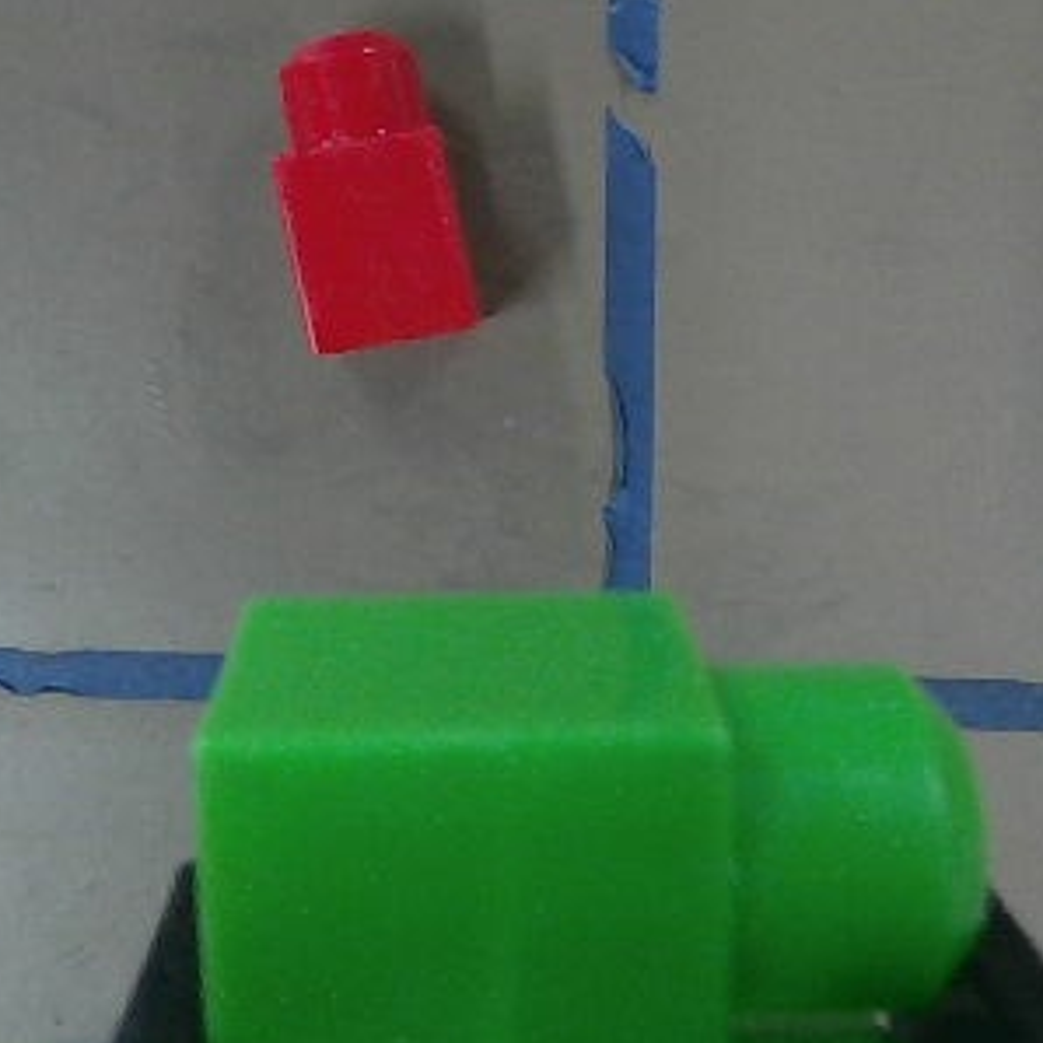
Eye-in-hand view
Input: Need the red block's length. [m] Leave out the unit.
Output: 0.056
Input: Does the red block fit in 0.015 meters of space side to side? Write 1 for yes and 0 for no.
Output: 0
